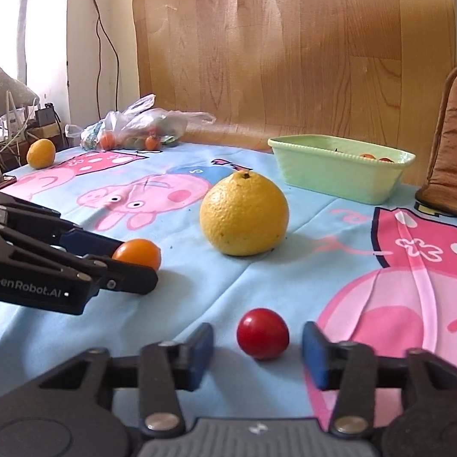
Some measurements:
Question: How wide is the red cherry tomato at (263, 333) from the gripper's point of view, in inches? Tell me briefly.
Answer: Probably around 1 inch.

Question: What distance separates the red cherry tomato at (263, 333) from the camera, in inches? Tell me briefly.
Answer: 6 inches or so.

